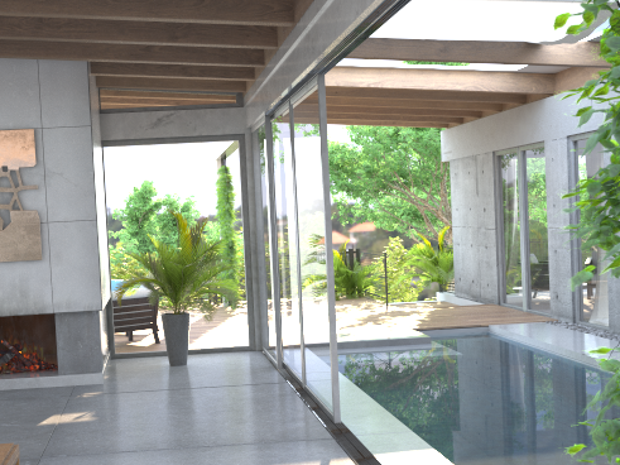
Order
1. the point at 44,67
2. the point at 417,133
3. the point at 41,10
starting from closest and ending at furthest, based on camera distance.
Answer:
the point at 41,10, the point at 44,67, the point at 417,133

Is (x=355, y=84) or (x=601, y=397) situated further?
(x=355, y=84)

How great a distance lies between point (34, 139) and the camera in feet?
37.3

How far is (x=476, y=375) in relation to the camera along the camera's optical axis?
11412 millimetres

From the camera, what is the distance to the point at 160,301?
45.0 ft

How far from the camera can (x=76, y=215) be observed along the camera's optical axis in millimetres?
11458

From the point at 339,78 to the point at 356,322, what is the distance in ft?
11.8

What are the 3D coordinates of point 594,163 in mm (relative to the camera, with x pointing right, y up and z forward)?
(3542, 852, 14398)

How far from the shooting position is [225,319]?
45.4 feet

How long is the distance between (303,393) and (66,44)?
4072mm

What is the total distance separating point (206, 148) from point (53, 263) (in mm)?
3040

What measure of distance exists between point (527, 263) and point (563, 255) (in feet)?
5.66

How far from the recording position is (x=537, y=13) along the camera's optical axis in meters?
11.0

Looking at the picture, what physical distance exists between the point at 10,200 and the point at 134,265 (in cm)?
262

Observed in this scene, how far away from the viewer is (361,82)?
50.3ft

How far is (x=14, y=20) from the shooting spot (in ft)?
31.5

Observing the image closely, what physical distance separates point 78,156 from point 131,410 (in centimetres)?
299

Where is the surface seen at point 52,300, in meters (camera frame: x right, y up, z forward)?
(-2.67, -0.70, 11.44)

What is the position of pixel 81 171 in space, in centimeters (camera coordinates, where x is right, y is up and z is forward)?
(-236, 63, 1146)

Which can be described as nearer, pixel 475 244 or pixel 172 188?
pixel 172 188

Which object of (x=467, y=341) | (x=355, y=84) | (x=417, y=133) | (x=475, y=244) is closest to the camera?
(x=467, y=341)

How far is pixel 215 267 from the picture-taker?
1242 cm

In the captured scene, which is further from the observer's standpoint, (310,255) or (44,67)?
(44,67)
